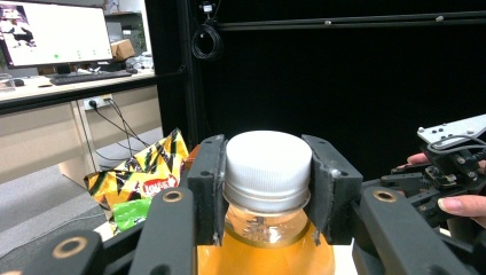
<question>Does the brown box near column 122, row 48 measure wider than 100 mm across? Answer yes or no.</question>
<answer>yes</answer>
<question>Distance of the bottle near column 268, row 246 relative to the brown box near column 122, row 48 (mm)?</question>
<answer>Roughly 2091 mm.</answer>
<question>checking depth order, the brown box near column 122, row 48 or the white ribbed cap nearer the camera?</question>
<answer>The white ribbed cap is the nearer one.</answer>
